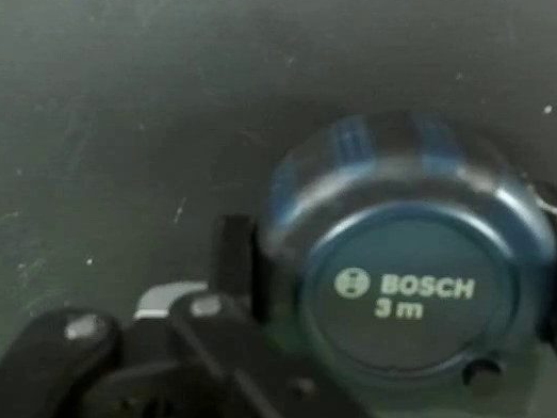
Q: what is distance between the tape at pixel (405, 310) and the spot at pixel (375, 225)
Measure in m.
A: 0.019 meters
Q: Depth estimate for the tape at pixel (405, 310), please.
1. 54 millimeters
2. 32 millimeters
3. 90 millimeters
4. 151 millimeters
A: 4
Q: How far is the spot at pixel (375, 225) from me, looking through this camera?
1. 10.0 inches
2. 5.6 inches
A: 2
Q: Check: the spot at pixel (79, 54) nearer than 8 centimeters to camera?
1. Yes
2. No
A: 2
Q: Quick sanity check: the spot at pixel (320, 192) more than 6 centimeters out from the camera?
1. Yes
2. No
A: 1
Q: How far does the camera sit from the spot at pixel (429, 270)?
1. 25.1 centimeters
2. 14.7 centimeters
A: 2
